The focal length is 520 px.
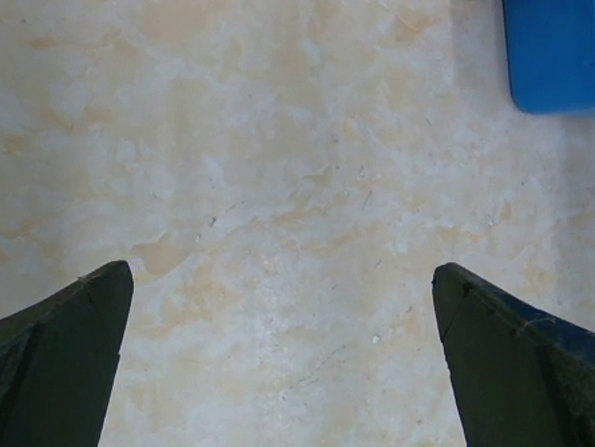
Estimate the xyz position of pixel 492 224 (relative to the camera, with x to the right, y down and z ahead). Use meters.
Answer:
(0.193, 0.000, 0.523)

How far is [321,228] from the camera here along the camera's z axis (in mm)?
438

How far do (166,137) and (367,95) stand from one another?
0.185 meters

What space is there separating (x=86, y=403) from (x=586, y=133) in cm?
62.1

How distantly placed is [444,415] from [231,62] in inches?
14.35

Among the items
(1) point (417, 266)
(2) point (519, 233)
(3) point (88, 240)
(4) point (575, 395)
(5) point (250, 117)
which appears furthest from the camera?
(2) point (519, 233)

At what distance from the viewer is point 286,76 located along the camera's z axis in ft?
1.408

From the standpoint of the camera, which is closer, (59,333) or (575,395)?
(575,395)

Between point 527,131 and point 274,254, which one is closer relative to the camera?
point 274,254

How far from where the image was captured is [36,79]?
346 millimetres

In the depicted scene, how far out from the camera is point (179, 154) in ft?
1.271

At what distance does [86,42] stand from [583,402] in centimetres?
37.5

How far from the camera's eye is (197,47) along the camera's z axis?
1.301 ft

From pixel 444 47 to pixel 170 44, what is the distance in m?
0.269

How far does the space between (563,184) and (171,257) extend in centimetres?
43.0

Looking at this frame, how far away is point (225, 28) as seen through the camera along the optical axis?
0.407m

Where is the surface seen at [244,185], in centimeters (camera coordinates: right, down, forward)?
(-4.2, -3.0, 40.9)

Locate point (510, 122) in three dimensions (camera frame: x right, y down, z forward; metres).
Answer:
(0.218, -0.104, 0.540)

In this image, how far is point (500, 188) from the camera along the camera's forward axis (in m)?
0.530

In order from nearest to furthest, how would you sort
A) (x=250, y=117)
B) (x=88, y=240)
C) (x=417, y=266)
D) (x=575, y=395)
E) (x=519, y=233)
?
(x=575, y=395), (x=88, y=240), (x=250, y=117), (x=417, y=266), (x=519, y=233)

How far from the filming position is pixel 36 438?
3.66 inches

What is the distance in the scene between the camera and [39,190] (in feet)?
1.129

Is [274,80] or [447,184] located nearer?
[274,80]
